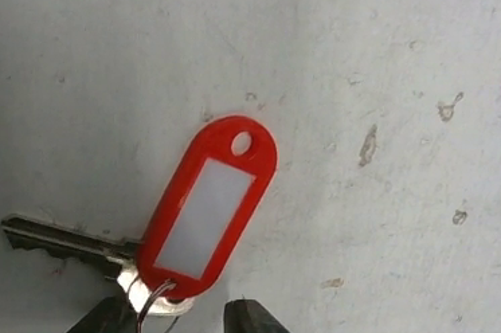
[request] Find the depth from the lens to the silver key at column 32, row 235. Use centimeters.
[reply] 13.1 centimeters
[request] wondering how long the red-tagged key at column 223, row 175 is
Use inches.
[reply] 1.8 inches
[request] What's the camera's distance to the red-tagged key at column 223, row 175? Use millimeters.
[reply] 138 millimeters
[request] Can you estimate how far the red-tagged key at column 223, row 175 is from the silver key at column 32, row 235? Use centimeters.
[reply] 4.6 centimeters
